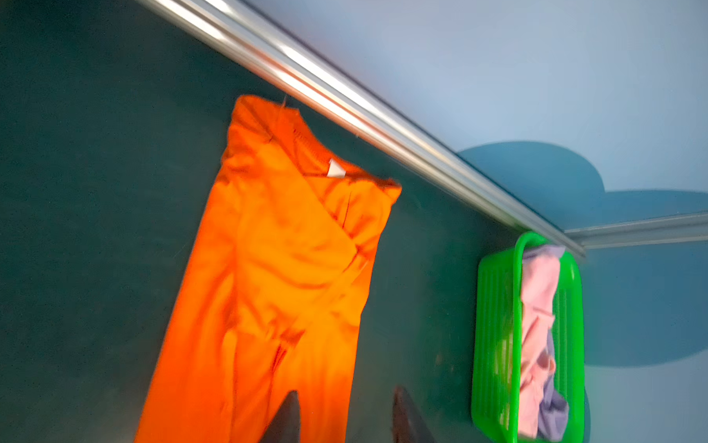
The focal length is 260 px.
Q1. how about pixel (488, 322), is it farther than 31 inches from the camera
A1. no

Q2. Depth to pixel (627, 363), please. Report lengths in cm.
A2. 50.0

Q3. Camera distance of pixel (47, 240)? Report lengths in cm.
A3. 21.2

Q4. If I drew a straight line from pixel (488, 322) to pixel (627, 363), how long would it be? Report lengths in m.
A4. 0.293

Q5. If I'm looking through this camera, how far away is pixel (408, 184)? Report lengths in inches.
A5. 17.4

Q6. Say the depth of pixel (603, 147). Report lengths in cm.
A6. 36.2

